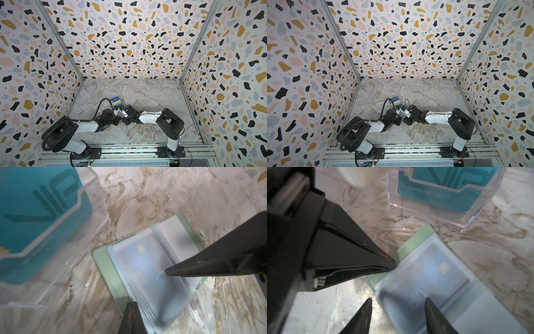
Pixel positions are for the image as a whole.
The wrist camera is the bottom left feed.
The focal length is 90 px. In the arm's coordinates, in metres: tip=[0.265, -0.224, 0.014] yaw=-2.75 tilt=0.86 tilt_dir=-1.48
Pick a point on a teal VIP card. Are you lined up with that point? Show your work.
Teal VIP card: at (36, 203)
Spot straight below the gripper: (128, 308)
Error right in the image ≈ -0.079 m
Error up in the image ≈ 0.069 m
Image right, in the arm's axes = (cos(yaw), sin(yaw)) = (cos(-2.75), sin(-2.75)) = (-0.924, -0.382)
Image up, in the arm's axes = (-sin(yaw), cos(yaw)) = (0.382, -0.924)
Move = error right × image right + error up × image up = -0.079 × (-0.924, -0.382) + 0.069 × (0.382, -0.924) = (0.099, -0.034) m
New position = tip + move = (0.265, -0.224) + (0.099, -0.034) = (0.364, -0.258) m
Distance to move = √(0.099² + (-0.034)²) = 0.105 m
Lined up (within 0.02 m)? 0.105 ≥ 0.02, so no
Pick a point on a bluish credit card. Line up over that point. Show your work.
Bluish credit card: at (146, 265)
Spot straight below the gripper: (128, 308)
Error right in the image ≈ 0.016 m
Error up in the image ≈ 0.042 m
Image right, in the arm's axes = (cos(yaw), sin(yaw)) = (cos(-2.75), sin(-2.75)) = (-0.924, -0.382)
Image up, in the arm's axes = (-sin(yaw), cos(yaw)) = (0.382, -0.924)
Move = error right × image right + error up × image up = 0.016 × (-0.924, -0.382) + 0.042 × (0.382, -0.924) = (0.001, -0.045) m
New position = tip + move = (0.265, -0.224) + (0.001, -0.045) = (0.266, -0.269) m
Distance to move = √(0.001² + (-0.045)²) = 0.045 m
Lined up before the move (within 0.02 m)? 0.045 ≥ 0.02, so no
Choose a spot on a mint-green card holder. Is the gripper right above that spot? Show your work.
Mint-green card holder: at (109, 271)
Spot straight below the gripper: (128, 308)
Error right in the image ≈ -0.022 m
Error up in the image ≈ 0.035 m
Image right, in the arm's axes = (cos(yaw), sin(yaw)) = (cos(-2.75), sin(-2.75)) = (-0.924, -0.382)
Image up, in the arm's axes = (-sin(yaw), cos(yaw)) = (0.382, -0.924)
Move = error right × image right + error up × image up = -0.022 × (-0.924, -0.382) + 0.035 × (0.382, -0.924) = (0.034, -0.024) m
New position = tip + move = (0.265, -0.224) + (0.034, -0.024) = (0.299, -0.248) m
Distance to move = √(0.034² + (-0.024)²) = 0.042 m
Lined up (within 0.02 m)? 0.042 ≥ 0.02, so no
